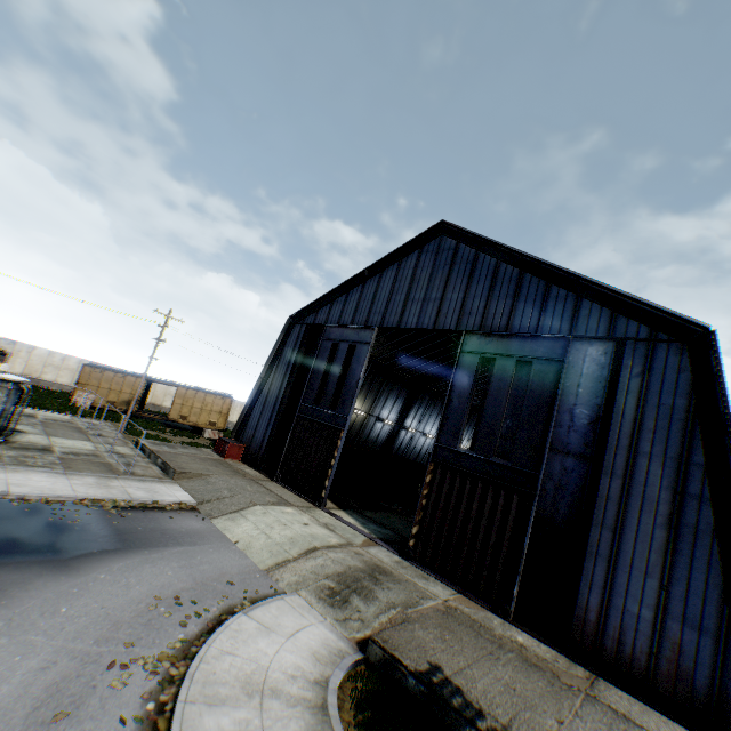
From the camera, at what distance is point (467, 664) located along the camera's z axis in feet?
30.2

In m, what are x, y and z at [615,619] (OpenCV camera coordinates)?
(7.55, 7.69, 11.05)

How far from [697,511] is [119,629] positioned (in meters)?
15.3

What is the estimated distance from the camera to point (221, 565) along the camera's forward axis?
11.8m

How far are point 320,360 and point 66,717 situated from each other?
1899 cm

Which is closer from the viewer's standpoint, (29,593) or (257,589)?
(29,593)

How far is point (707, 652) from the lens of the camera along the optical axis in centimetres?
970

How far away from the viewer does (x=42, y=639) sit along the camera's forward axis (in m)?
7.01

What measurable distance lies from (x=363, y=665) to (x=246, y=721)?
3.60 meters

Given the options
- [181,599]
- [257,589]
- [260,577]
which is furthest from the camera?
[260,577]

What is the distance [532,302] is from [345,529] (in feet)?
44.0

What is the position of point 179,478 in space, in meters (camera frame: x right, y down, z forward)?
(-9.51, 5.76, 18.72)

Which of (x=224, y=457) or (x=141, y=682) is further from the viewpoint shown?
(x=224, y=457)

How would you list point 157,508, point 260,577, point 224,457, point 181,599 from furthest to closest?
1. point 224,457
2. point 157,508
3. point 260,577
4. point 181,599

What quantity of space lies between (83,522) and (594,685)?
16.0 metres

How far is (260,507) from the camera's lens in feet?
55.1

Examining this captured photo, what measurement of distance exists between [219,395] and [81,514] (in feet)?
79.3

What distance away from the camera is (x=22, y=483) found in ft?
42.4

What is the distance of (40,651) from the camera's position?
22.1 feet

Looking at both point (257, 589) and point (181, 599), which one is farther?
point (257, 589)

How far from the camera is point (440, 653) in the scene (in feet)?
30.5

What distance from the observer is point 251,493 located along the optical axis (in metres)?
18.5

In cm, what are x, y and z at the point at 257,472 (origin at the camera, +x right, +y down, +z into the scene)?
(-706, 698, 2389)
